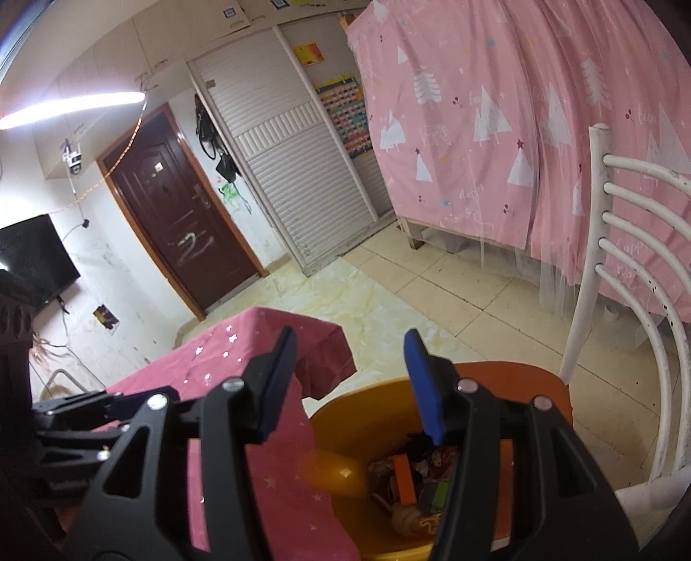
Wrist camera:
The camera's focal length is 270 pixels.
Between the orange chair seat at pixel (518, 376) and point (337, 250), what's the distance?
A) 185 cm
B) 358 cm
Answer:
A
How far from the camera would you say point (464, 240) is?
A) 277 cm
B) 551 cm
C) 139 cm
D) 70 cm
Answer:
C
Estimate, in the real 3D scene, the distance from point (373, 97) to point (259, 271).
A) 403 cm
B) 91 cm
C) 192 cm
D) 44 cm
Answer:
C
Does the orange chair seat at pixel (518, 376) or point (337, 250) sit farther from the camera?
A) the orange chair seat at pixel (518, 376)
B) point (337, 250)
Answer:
B
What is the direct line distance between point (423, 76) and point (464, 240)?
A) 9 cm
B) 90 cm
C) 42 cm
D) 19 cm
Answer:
B
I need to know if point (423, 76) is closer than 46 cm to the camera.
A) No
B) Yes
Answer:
A
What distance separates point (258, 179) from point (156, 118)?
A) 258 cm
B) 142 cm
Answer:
B
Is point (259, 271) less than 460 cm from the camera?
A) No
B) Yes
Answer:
B
